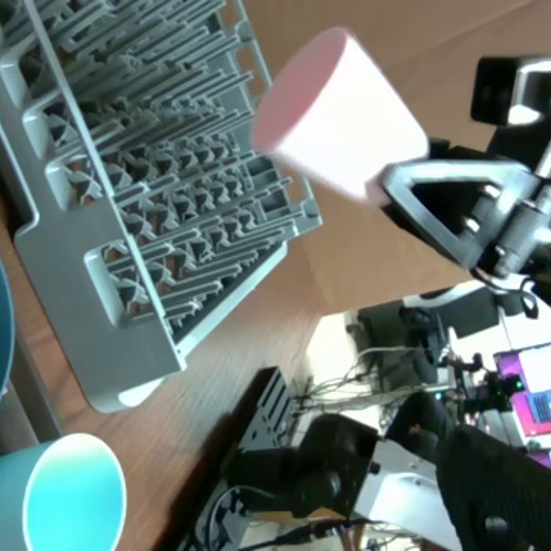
For alignment with the pink cup, is a rightward move of the end effector required? Write 1 for yes and 0 for no. 1
In the gripper's frame of reference, is the pink cup up or down from the jaws' axis, and how much? 30mm up
how far do the fingers have to go forward to get to the pink cup 181mm
